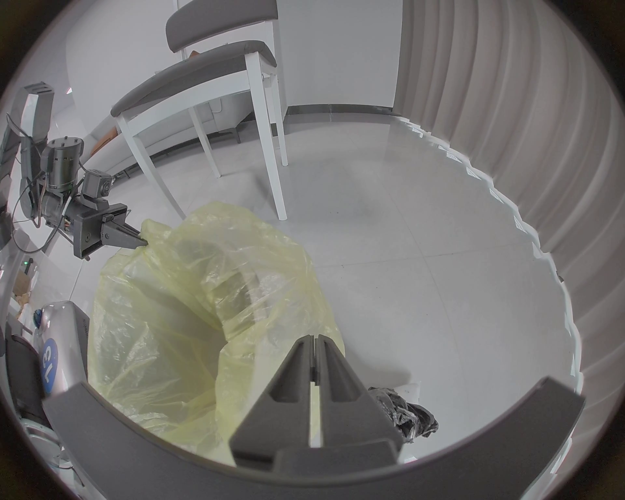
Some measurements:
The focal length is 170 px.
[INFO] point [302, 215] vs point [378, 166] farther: point [378, 166]
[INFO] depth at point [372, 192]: 56.9 cm
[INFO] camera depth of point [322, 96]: 129.5 cm
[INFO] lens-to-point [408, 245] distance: 42.6 cm
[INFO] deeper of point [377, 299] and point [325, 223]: point [325, 223]
